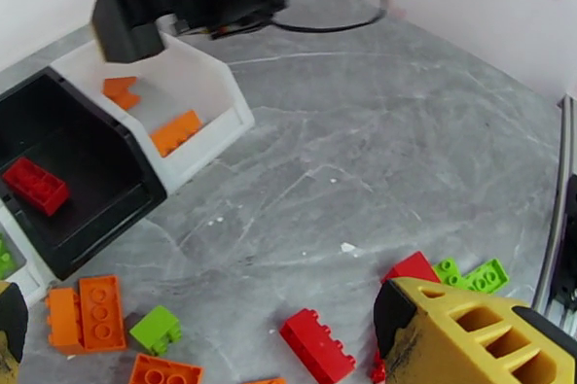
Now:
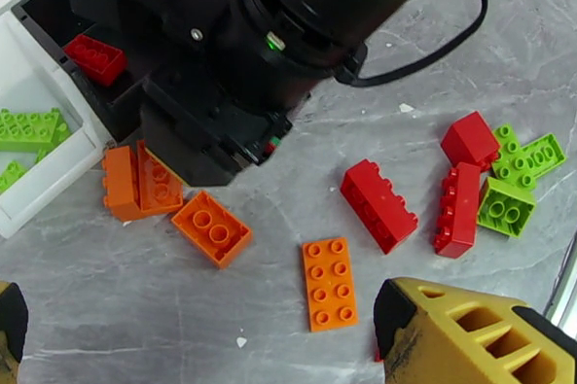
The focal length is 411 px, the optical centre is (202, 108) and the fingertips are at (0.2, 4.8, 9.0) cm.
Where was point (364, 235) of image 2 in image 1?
[302, 373]
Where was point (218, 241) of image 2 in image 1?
out of view
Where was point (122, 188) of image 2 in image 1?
[66, 327]
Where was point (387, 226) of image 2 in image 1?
[324, 370]
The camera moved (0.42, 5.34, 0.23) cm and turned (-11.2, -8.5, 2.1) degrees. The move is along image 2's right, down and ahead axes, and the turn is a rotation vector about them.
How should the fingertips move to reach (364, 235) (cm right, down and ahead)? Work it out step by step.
Same point in image 1: (302, 373)
Lens distortion: too large to triangulate
Depth by eye ~ 26.9 cm
Right of the camera ~ 11.8 cm
Down from the camera ~ 9.3 cm
From the fingertips = (right, down, depth) - fingertips = (11.8, 9.3, 26.9) - (0.2, 4.8, 9.0) = (11.6, 4.5, 17.9) cm
Between the fingers? no
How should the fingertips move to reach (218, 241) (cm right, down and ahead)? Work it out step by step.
Same point in image 1: out of view, so can't triangulate
Depth by eye ~ 26.4 cm
Right of the camera ~ 1.1 cm
Down from the camera ~ 8.9 cm
From the fingertips = (right, down, depth) - fingertips = (1.1, 8.9, 26.4) - (0.2, 4.8, 9.0) = (0.9, 4.1, 17.4) cm
Between the fingers? no
